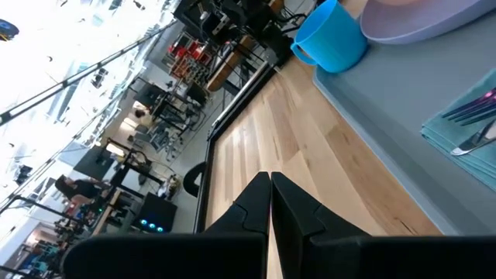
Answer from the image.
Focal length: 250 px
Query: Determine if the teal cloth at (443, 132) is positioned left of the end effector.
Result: no
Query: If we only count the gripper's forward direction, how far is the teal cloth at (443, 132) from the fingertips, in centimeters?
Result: 11.3
